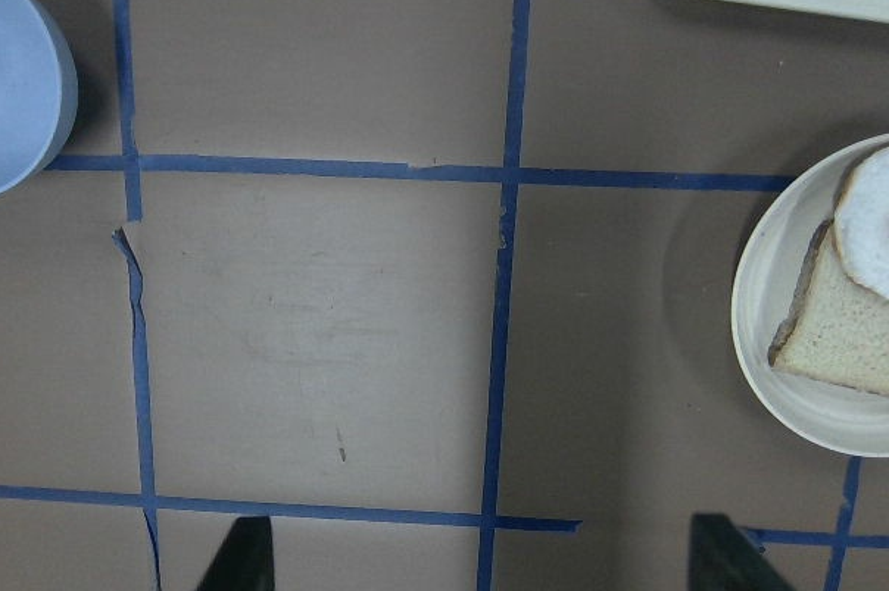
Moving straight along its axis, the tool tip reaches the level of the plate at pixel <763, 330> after 27 centimeters.
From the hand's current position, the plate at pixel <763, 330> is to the right.
